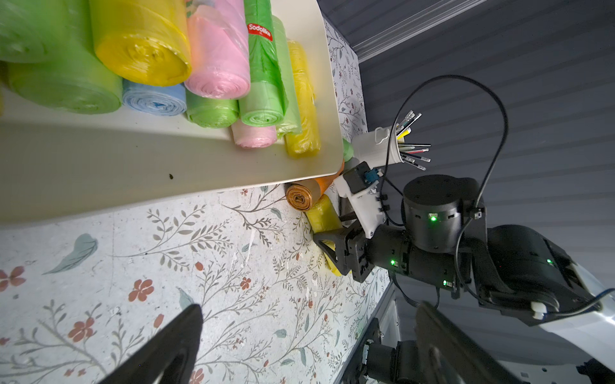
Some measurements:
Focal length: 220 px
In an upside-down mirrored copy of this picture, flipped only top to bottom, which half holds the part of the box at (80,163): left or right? left
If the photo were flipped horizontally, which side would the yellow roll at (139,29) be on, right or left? right
